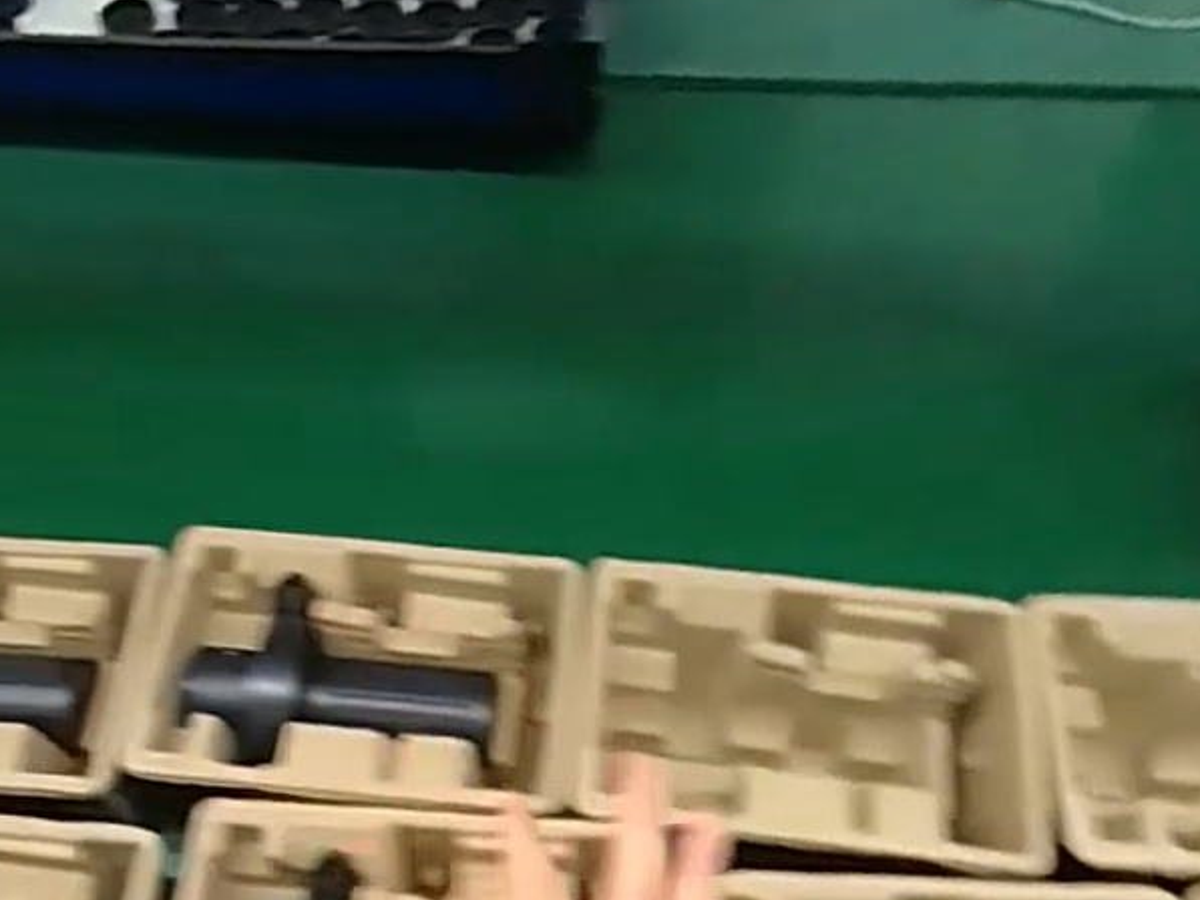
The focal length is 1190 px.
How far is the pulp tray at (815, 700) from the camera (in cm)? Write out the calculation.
Edges: (589, 697), (1048, 746)
True size ≈ 25.2 cm
Apparent size = sqrt((1048 - 589)^2 + (746 - 697)^2) = 462 px
Distance from the camera = focal length * true size / apparent size = 1190 * 25.2 / 462 = 64.9 cm
